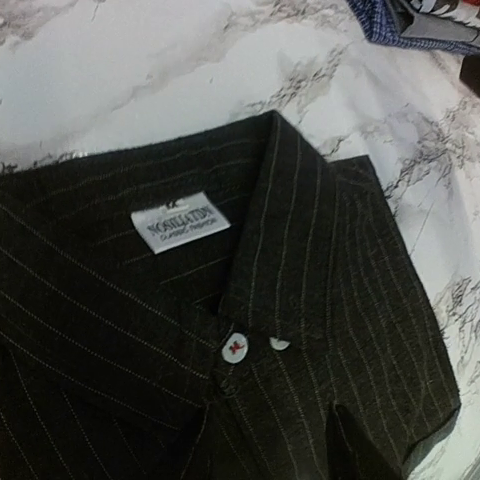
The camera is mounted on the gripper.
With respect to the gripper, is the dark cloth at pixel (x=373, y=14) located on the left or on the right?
right
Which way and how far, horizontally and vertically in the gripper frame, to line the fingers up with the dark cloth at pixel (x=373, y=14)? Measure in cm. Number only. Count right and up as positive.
(8.4, 16.8)
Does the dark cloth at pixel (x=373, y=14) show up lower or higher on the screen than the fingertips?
higher
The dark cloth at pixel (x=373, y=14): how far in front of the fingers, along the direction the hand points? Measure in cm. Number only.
22.1
